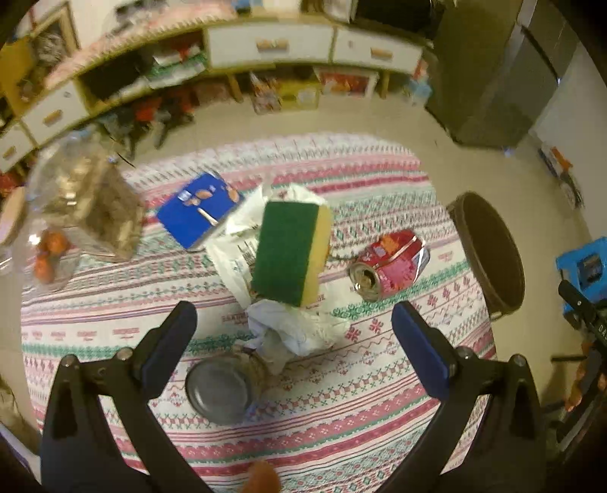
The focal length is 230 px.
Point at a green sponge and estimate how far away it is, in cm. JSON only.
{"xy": [296, 230], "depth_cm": 19.0}
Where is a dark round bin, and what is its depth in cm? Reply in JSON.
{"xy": [489, 247], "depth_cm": 40.3}
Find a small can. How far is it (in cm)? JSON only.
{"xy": [390, 264], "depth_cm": 22.3}
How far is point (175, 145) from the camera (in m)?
0.738
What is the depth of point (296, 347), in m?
0.177
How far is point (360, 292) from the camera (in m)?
0.238
